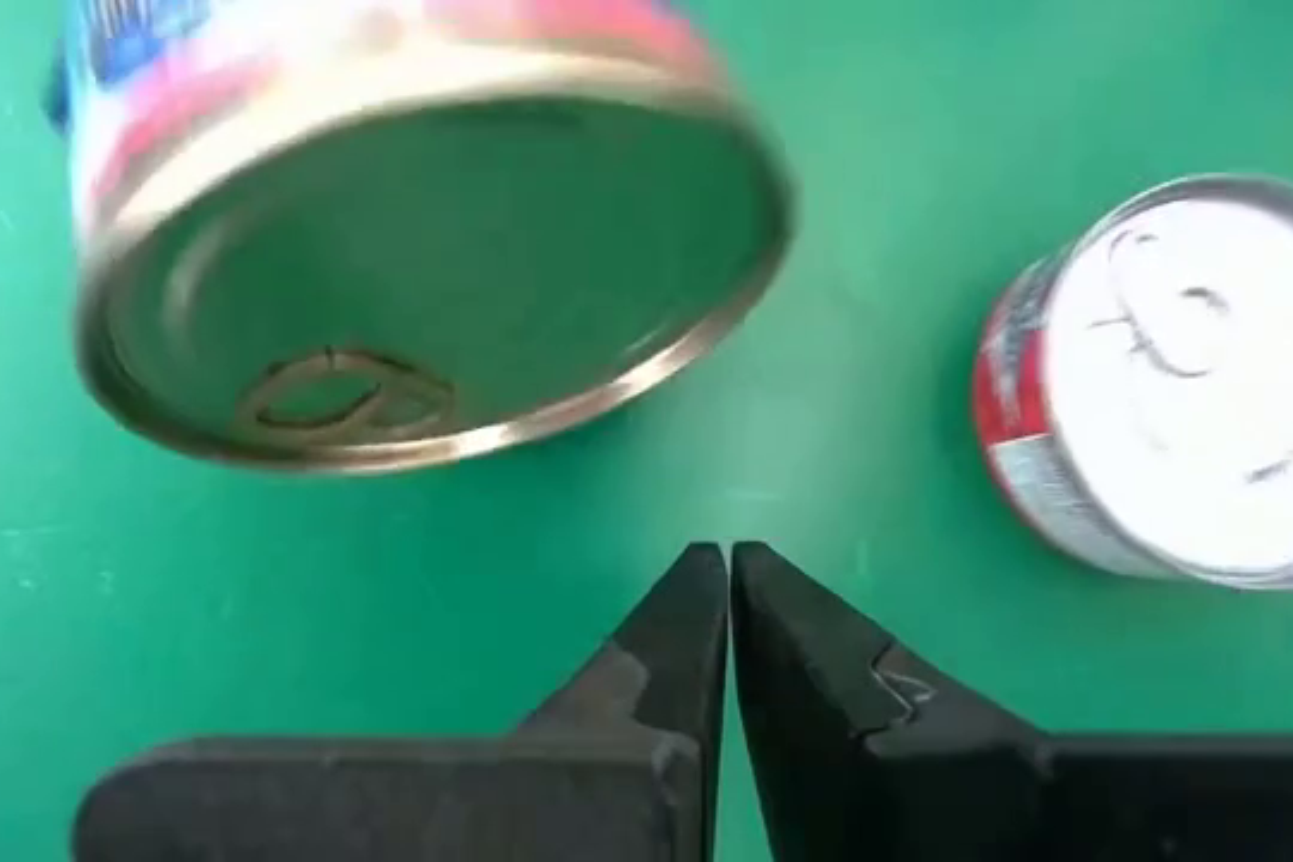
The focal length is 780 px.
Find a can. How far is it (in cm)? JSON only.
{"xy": [1196, 372], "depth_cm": 15.7}
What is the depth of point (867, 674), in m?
0.067
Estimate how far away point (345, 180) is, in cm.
7.1
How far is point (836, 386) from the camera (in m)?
0.185
